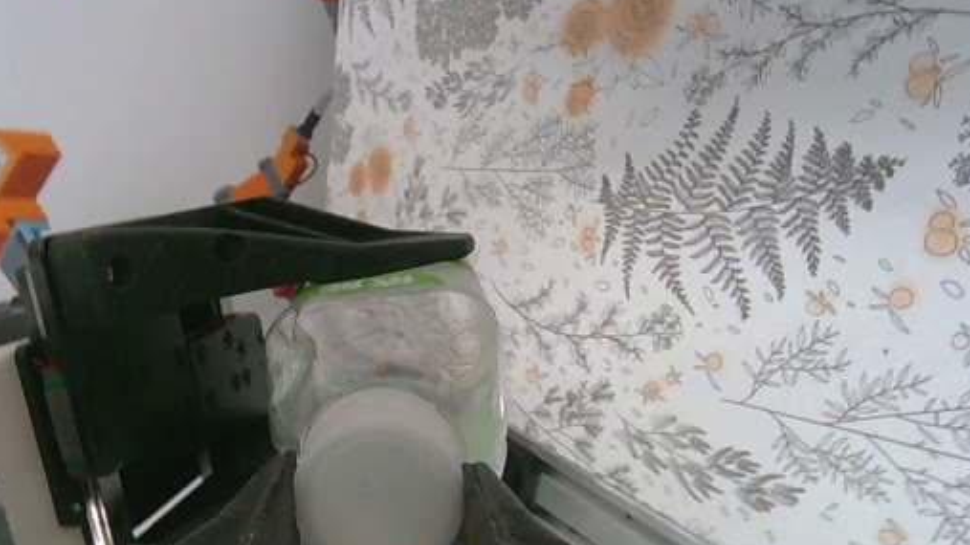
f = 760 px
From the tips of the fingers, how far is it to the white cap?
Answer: The fingertips are 0.014 m from the white cap.
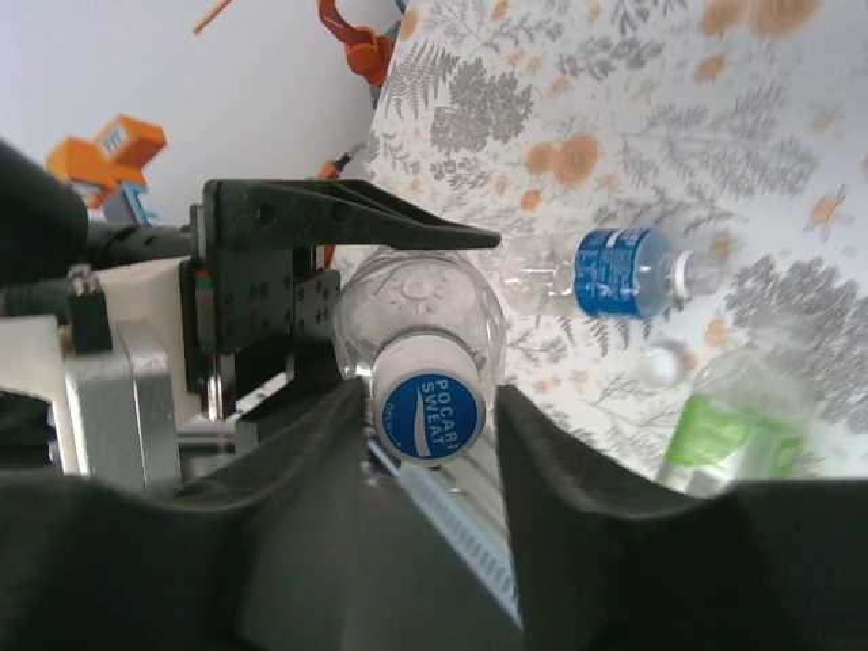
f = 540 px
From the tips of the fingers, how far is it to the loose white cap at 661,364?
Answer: The fingertips are 0.289 m from the loose white cap at 661,364.
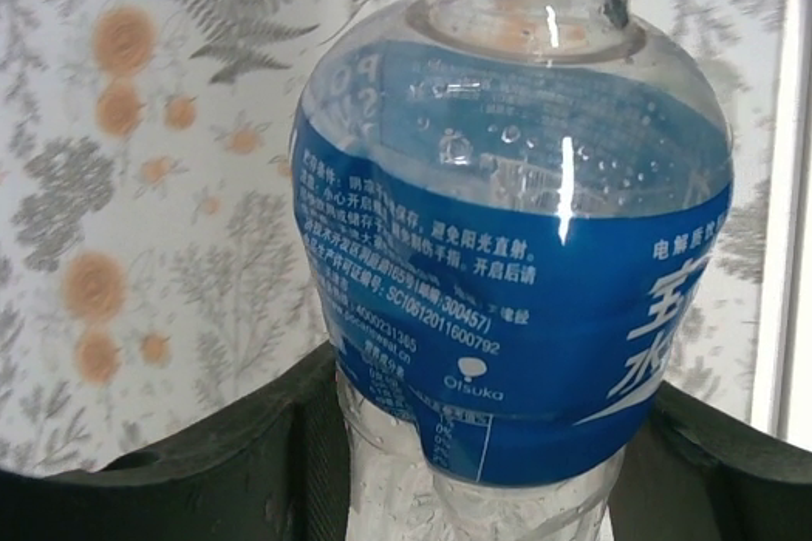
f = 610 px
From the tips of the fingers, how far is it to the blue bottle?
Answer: The fingertips are 0.085 m from the blue bottle.
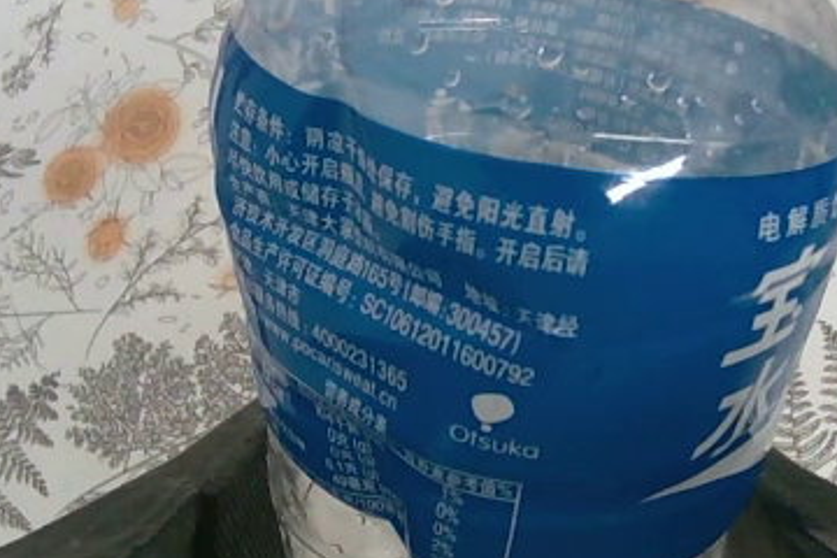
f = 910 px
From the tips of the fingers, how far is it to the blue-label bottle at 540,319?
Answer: The fingertips are 0.076 m from the blue-label bottle at 540,319.
